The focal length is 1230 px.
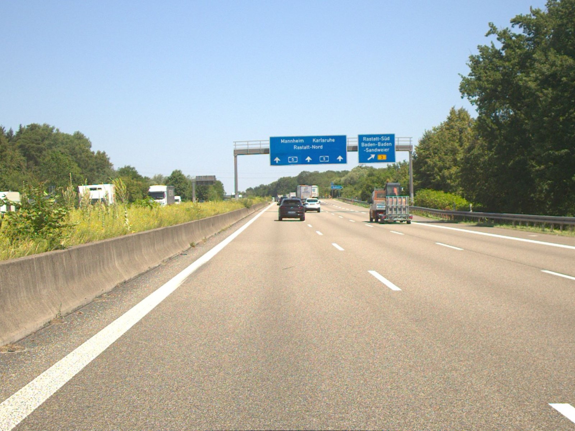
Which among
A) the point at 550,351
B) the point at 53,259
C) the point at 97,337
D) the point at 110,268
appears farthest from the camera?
the point at 110,268

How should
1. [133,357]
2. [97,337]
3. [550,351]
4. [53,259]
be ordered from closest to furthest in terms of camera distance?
[133,357], [550,351], [97,337], [53,259]

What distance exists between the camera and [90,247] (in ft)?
61.7

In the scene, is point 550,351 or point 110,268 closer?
point 550,351

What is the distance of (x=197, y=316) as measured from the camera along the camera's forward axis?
16.2m

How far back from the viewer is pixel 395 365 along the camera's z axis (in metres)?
11.5

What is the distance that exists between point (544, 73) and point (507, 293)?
5395cm

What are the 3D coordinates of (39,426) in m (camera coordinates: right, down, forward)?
(-1.68, 1.42, 8.37)

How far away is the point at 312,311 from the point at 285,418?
839 centimetres

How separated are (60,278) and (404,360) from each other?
5970 mm

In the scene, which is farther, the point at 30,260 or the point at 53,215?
the point at 53,215

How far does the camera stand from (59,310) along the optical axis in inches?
600

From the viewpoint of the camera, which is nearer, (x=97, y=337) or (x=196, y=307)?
(x=97, y=337)

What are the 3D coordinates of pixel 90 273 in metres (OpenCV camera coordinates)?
(-2.96, 0.87, 18.47)

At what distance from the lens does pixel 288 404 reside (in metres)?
9.27

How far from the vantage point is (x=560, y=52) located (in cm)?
7303

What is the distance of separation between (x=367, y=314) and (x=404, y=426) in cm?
833

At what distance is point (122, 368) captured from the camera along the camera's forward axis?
1134 centimetres

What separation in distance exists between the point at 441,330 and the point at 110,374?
5057mm

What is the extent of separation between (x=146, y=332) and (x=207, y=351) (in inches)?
76.4

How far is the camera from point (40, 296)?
14.7 m

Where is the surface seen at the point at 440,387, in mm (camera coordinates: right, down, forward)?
(1254, 1403, 10108)

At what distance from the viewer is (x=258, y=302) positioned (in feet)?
60.9
